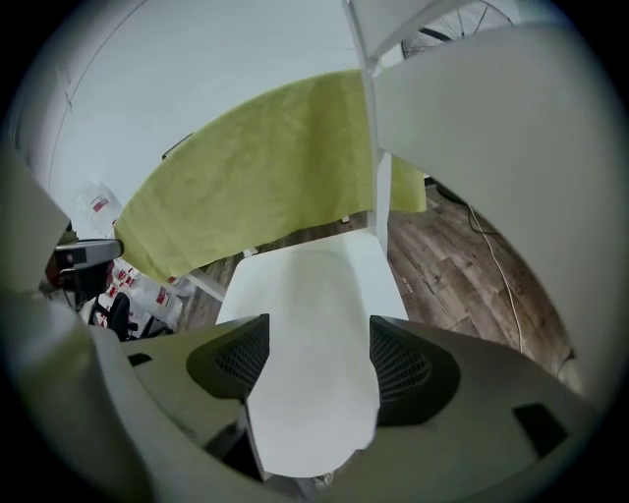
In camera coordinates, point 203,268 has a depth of 132.6 cm.
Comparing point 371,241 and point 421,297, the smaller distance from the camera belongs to point 371,241.
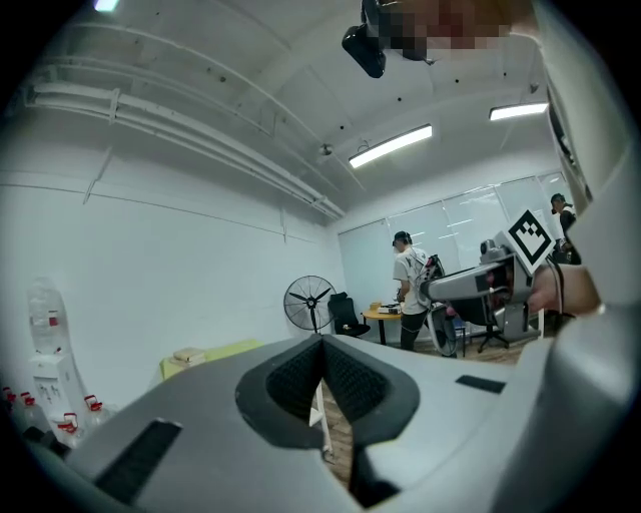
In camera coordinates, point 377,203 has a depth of 308.1 cm.
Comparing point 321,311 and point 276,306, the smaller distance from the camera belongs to point 276,306.
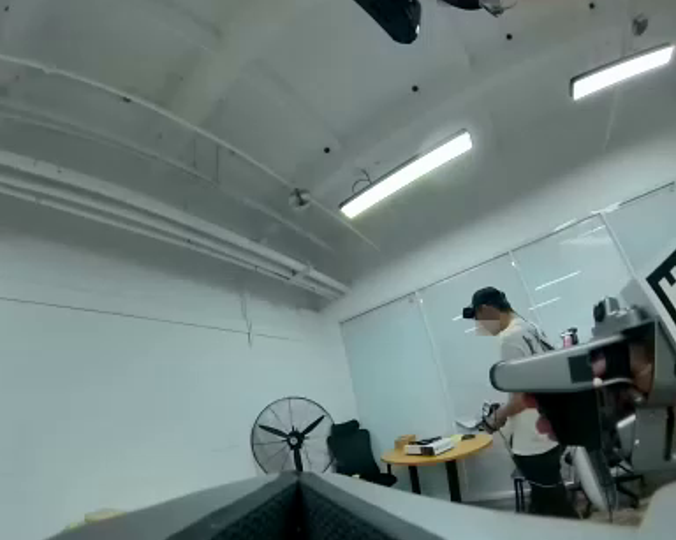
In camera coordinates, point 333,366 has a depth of 341.3 cm.
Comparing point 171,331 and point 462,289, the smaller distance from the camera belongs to point 171,331.
